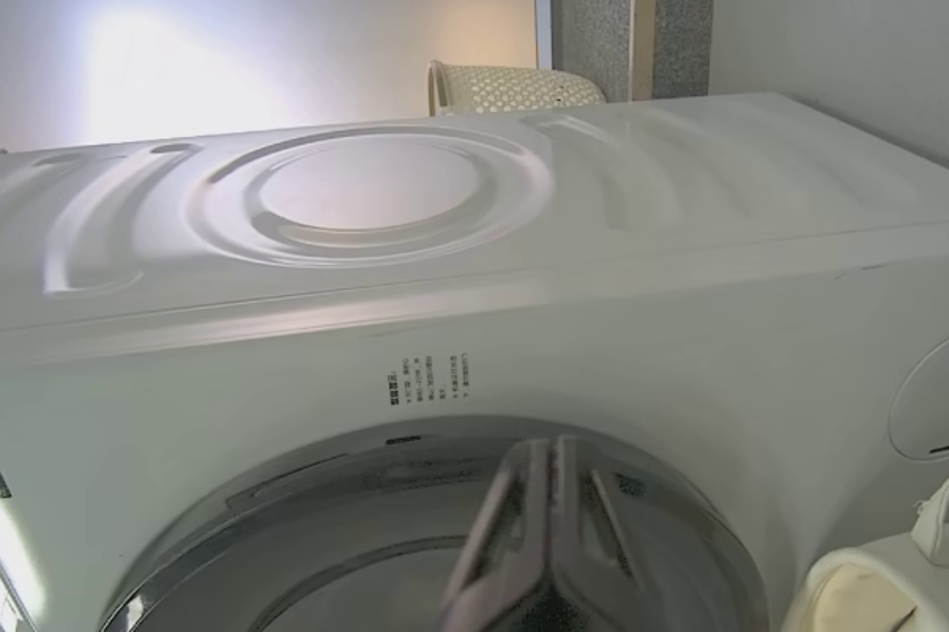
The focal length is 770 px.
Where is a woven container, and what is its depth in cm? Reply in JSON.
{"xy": [506, 85], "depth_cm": 108.9}
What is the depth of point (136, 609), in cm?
43.6
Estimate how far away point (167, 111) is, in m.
1.201
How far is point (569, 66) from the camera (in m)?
1.268
